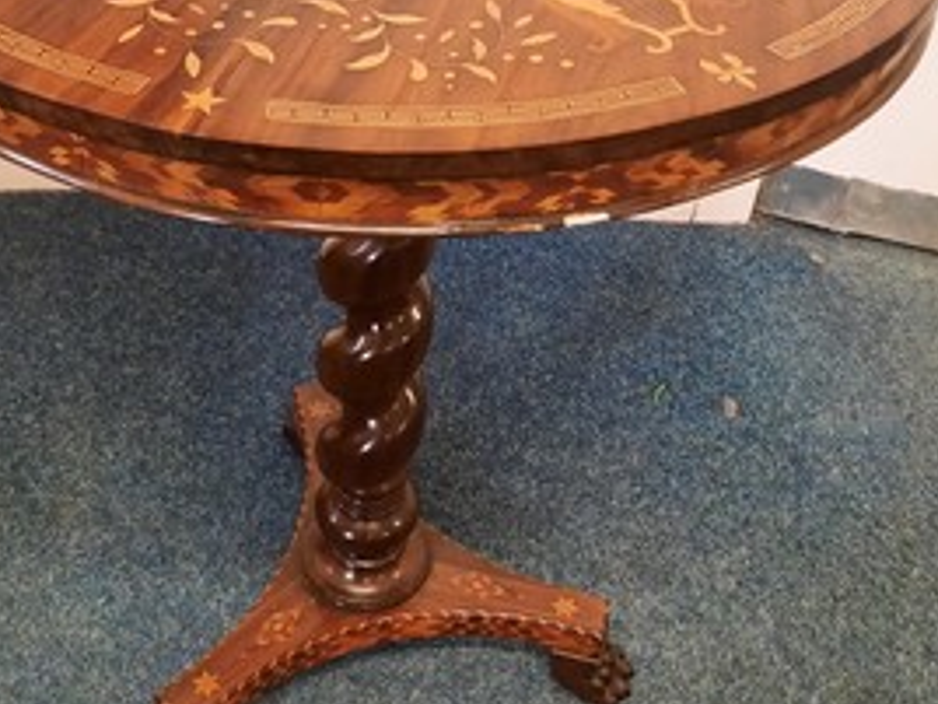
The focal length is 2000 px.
**Question:** Find the distance between the games table near (386, 12) and the turned pedestal stem near (372, 425). [cm]
**Answer:** about 44 cm

**Question:** Pick the nearer of the games table and the turned pedestal stem.
**Answer:** the games table

